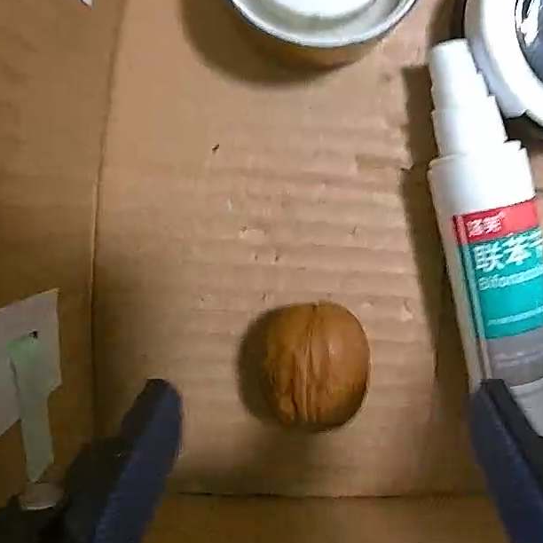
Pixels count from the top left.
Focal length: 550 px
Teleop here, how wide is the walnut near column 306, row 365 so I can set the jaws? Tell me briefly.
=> It measures about 0.030 meters.
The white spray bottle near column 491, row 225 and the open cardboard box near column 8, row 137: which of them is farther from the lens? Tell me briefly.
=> The more distant is the white spray bottle.
